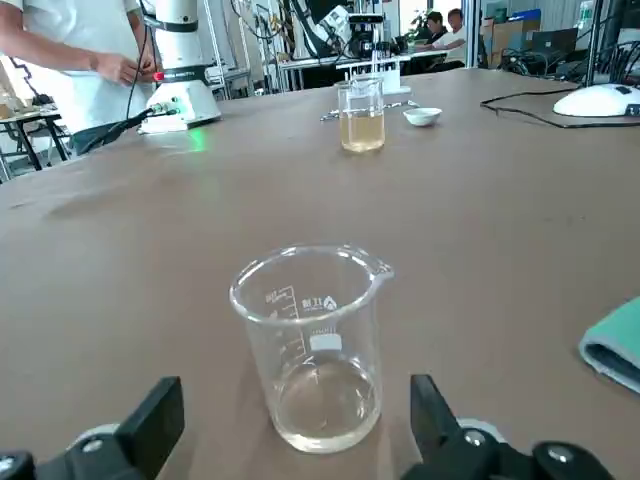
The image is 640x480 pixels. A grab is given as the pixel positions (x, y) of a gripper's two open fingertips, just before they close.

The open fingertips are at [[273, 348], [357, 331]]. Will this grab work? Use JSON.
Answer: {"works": false, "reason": "too_narrow"}

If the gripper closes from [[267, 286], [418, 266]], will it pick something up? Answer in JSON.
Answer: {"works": false, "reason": "misses"}

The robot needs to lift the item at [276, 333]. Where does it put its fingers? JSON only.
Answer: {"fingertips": [[220, 351], [406, 318]]}

